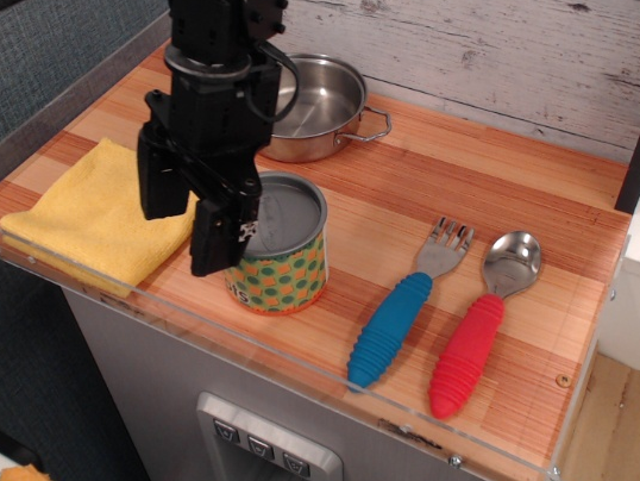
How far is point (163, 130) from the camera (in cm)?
38.6
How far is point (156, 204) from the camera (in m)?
0.405
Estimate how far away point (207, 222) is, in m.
0.343
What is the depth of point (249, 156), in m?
0.355
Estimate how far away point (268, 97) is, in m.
0.357
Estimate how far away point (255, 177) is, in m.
0.340
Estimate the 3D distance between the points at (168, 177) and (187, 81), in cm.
8.1
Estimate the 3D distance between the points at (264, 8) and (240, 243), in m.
0.119
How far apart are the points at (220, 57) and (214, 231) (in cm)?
8.2
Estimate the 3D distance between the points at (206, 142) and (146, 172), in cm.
5.8
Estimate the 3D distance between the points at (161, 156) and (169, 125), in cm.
3.3
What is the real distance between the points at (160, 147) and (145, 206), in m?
0.039
